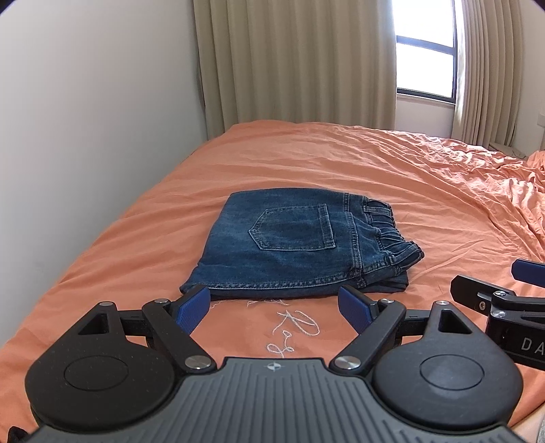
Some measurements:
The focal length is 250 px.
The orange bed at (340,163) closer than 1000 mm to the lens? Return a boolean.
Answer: true
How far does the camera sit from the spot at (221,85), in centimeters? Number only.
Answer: 160.1
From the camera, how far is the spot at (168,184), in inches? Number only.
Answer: 25.9
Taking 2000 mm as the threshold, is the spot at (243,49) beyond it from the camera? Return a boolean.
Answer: false
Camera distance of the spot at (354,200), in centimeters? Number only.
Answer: 46.4
